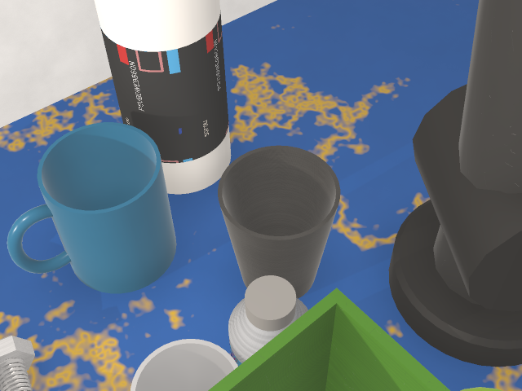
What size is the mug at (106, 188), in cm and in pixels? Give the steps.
Real span ≈ 12.6 cm
Endpoints: (81, 280), (124, 124)
Apparent span = √((124 - 81)² + (280 - 124)²) = 162 px
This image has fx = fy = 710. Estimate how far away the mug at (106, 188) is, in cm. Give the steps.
Distance from the camera = focal length · real span / apparent span = 710 · 12.6 / 162 = 55.2 cm
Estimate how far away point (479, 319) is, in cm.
48.5
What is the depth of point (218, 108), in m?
0.56
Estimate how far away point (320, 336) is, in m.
0.35
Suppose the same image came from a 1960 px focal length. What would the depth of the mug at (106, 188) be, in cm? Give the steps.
Distance from the camera = focal length · real span / apparent span = 1960 · 12.6 / 162 = 152.4 cm
